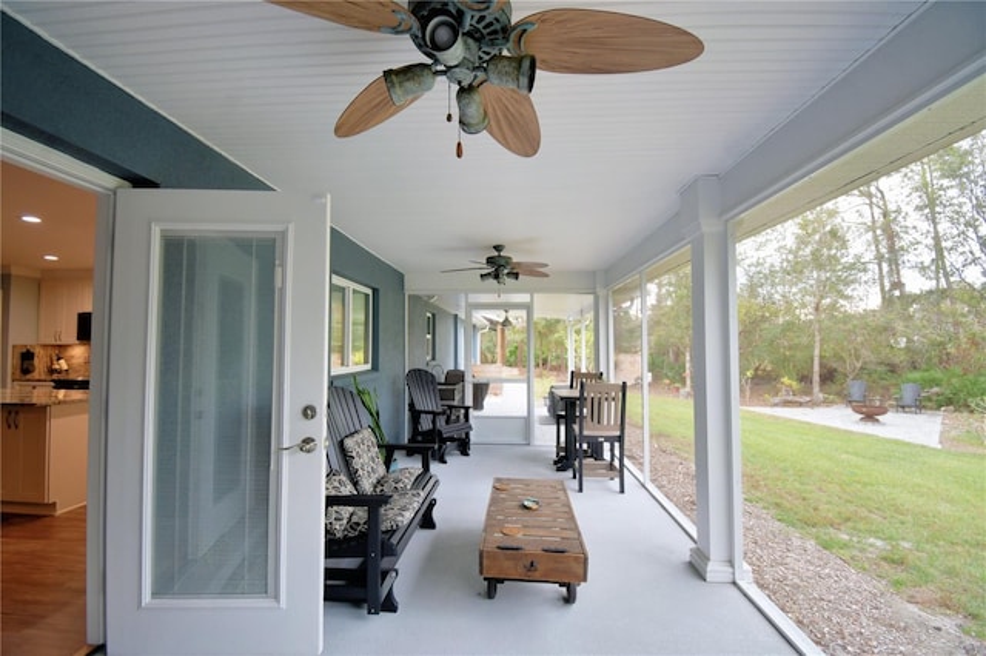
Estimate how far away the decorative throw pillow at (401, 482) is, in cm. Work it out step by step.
Endpoints: (374, 486), (420, 475)
True size ~ 32.6 cm
Size in the image = sqrt((420 - 374)**2 + (486 - 475)**2) = 47 px
Focal length ~ 430 px
Depth = focal length * true size / size in the image = 430 * 32.6 / 47 = 298.3 cm
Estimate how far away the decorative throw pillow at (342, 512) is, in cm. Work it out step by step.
Endpoints: (338, 472), (337, 539)
True size ~ 37.0 cm
Size in the image = sqrt((338 - 337)**2 + (539 - 472)**2) = 67 px
Depth = focal length * true size / size in the image = 430 * 37.0 / 67 = 237.5 cm
